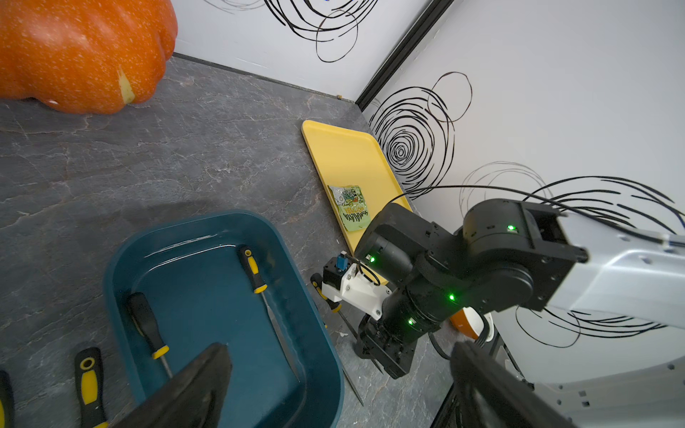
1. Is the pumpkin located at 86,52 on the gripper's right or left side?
left
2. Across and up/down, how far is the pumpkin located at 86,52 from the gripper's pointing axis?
left by 23.7 cm, up by 11.6 cm
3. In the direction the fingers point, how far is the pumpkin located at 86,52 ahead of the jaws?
20.3 cm
